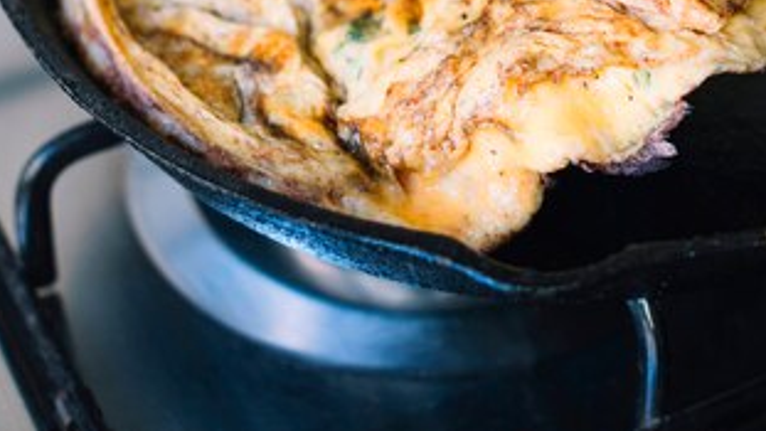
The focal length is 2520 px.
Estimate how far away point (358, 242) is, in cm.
52.2
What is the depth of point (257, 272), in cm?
61.3
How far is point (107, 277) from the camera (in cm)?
61.7
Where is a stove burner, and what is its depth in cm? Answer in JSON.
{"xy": [338, 299], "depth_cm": 60.7}
